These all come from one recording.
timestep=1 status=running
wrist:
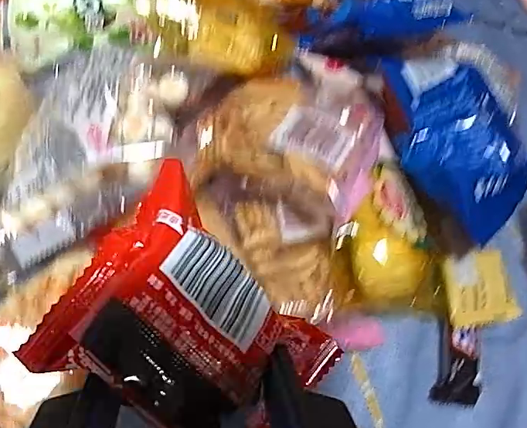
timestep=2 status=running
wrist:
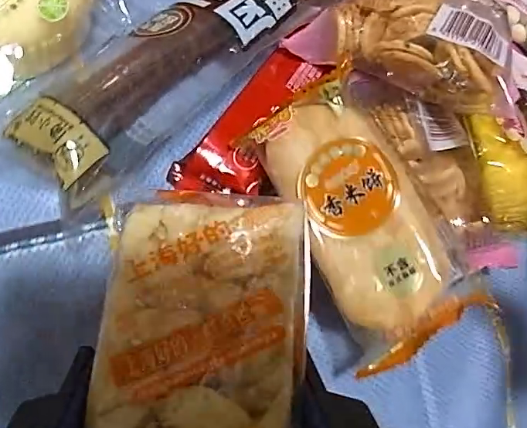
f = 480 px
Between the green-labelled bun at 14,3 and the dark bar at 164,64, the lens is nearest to the green-labelled bun.
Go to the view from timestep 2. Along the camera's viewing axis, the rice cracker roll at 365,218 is 5.7 inches out.
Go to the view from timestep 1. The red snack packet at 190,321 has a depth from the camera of 3.9 inches.
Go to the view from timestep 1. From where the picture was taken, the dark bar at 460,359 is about 8.9 inches away.
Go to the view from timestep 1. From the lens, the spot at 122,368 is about 3.6 inches away.
